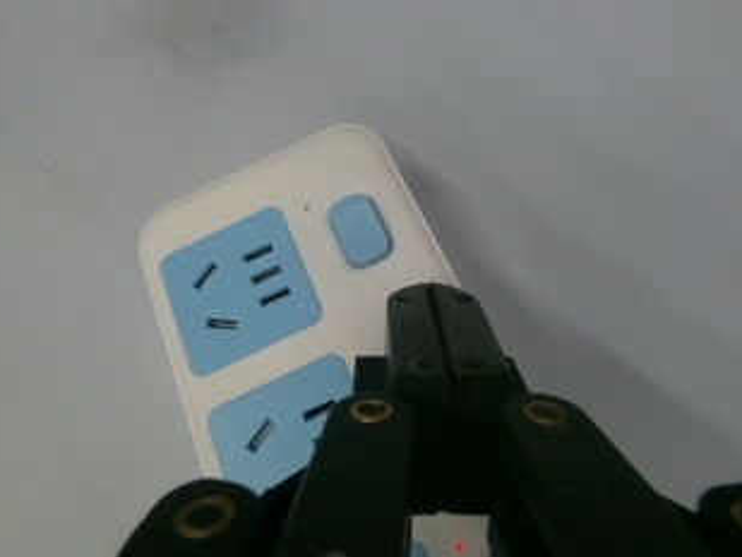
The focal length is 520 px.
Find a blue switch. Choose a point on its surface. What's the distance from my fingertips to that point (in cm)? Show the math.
Where the fingertips would meet: at (415, 318), depth: about 11.2 cm
Blue switch: at (361, 229), depth: about 12.5 cm
Forward = object depth - fingertip depth = 12.5 - 11.2 = 1.3 cm
Right of the fingertips: about -1.2 cm
Down from the fingertips: about -2.1 cm
Total distance = sqrt(forward^2 + right^2 + down^2) = sqrt(1.3^2 + (-1.2)^2 + (-2.1)^2) = 2.7 cm
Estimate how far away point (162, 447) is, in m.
0.146
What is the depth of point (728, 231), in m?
0.140
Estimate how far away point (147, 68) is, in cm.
19.1
